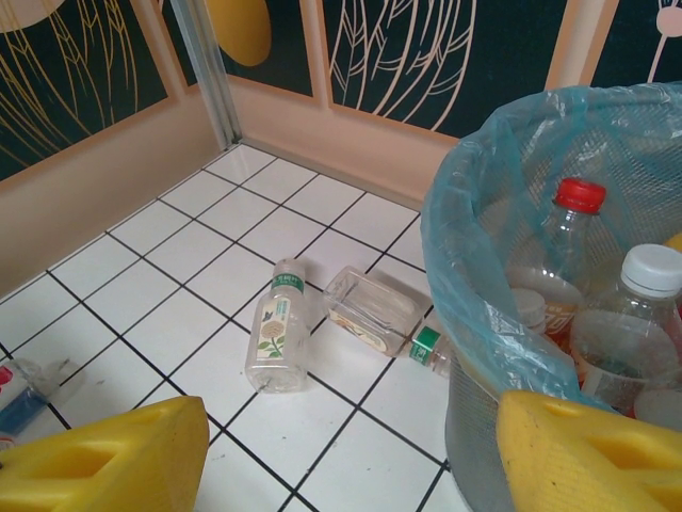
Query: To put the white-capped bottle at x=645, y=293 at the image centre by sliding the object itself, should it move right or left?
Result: left
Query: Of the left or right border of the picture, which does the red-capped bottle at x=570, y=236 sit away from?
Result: left
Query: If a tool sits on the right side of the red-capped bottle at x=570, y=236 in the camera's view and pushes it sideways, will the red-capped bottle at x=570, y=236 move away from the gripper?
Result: no
